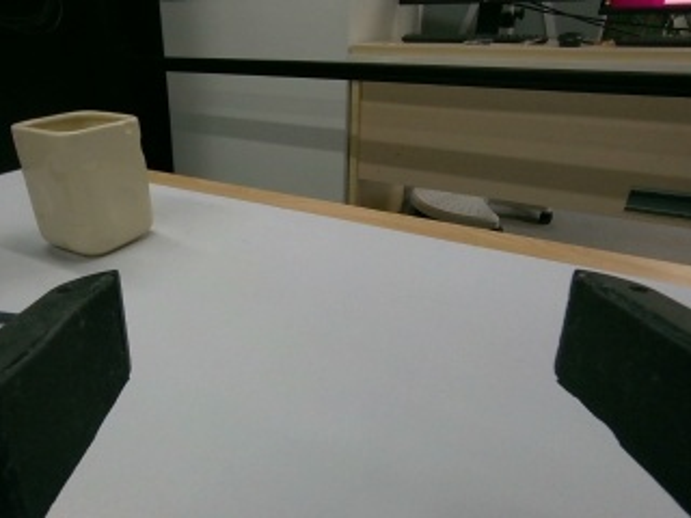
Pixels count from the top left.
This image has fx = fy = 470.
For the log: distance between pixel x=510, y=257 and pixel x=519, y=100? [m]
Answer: 1.051 m
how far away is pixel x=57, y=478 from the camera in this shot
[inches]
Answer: 2.6 in
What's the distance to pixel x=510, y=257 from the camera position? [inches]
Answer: 16.2 in
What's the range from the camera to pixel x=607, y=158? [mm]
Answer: 1286 mm
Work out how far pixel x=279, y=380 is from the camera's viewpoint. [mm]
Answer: 257 mm
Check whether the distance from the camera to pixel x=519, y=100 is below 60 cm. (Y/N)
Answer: N
